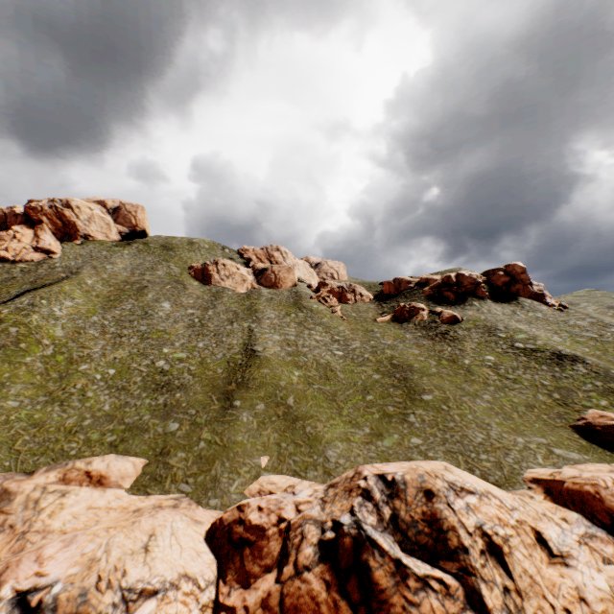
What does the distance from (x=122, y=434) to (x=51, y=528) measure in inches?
474

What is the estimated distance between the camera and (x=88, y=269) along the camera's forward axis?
2532 inches

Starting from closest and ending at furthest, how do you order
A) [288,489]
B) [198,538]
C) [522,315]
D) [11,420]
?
[198,538]
[288,489]
[11,420]
[522,315]

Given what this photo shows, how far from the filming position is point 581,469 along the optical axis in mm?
23828

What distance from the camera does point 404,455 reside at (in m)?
26.5

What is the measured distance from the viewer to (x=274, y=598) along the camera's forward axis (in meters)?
14.0

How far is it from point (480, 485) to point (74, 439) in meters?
33.9

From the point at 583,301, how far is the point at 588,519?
78.1m

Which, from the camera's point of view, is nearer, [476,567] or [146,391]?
[476,567]

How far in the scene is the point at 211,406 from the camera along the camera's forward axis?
3309 cm

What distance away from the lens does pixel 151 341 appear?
150 feet

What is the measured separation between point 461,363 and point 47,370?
172 feet

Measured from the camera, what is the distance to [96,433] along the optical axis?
2998 cm

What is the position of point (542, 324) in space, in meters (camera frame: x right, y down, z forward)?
(38.91, 2.93, 50.72)

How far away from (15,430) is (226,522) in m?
25.2

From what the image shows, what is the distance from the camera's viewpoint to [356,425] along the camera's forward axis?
101 ft

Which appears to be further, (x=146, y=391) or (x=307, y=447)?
(x=146, y=391)

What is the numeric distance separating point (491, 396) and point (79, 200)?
95.8 meters

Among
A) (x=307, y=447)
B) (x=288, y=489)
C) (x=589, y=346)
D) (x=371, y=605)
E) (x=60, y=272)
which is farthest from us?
(x=60, y=272)

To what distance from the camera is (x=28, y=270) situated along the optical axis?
208ft

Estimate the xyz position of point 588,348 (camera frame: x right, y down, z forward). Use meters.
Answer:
(39.21, 5.81, 42.75)

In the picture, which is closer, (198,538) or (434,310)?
(198,538)

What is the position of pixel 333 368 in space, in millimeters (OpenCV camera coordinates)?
(3550, 8327, 41312)
